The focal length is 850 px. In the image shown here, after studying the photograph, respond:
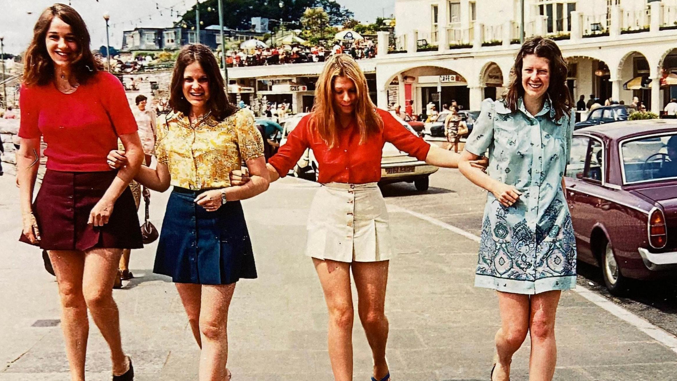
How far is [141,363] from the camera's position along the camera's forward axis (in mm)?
5560

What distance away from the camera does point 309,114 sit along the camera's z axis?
189 inches

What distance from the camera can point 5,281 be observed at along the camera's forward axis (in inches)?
319

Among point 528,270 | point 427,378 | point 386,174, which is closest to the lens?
point 528,270

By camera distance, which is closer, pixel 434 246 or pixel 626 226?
pixel 626 226

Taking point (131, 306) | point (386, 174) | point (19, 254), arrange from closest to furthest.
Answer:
point (131, 306) < point (19, 254) < point (386, 174)

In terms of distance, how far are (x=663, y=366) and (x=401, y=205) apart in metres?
10.0

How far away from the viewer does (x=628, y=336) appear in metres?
6.31

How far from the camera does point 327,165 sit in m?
4.58

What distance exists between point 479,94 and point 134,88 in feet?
66.5

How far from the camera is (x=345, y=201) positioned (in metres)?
4.54

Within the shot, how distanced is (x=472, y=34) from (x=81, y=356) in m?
45.0

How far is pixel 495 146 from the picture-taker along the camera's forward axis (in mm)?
4416

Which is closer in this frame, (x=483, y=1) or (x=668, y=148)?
(x=668, y=148)

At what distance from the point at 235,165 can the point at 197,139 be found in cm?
24

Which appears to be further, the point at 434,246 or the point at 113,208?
the point at 434,246

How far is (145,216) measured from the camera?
778cm

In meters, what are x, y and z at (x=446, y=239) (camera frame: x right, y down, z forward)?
(1.40, 0.63, 10.99)

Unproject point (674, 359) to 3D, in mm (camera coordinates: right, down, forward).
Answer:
(2242, 1128, 5669)

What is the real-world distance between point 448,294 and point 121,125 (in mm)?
4157

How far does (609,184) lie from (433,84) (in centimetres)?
4578

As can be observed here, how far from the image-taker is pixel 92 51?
4.47m

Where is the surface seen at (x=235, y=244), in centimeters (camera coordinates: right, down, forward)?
(-53, 28, 439)
